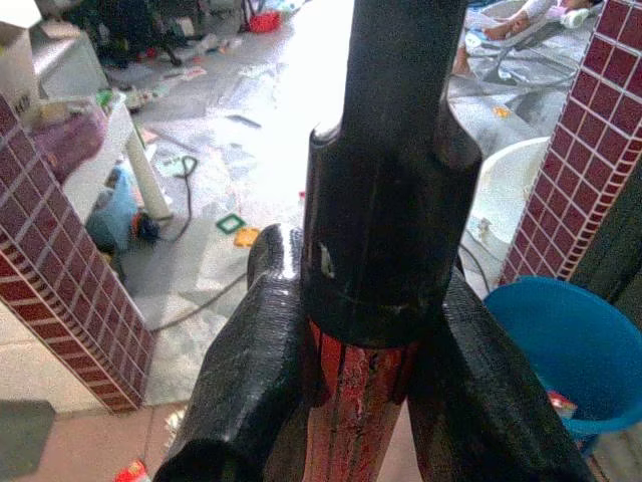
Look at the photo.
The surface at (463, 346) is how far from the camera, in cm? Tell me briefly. Estimated at 6.5 centimetres.
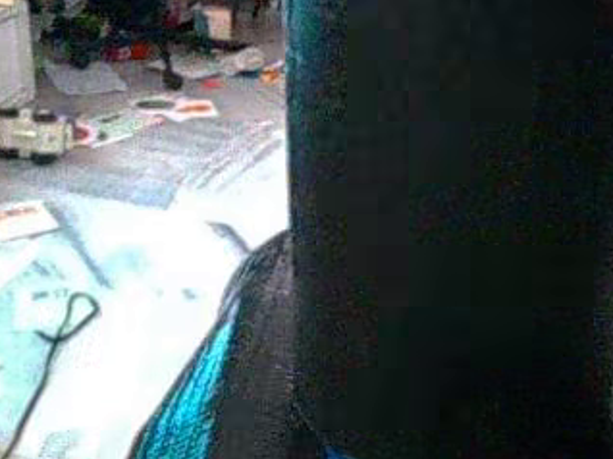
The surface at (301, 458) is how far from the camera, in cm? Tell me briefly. Estimated at 6.2 centimetres.
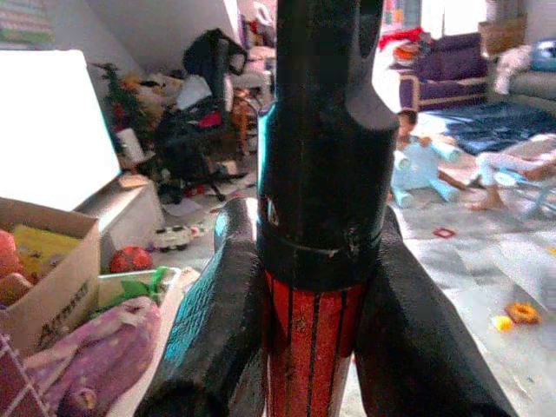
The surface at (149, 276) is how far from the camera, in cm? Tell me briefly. Estimated at 90.8 centimetres.
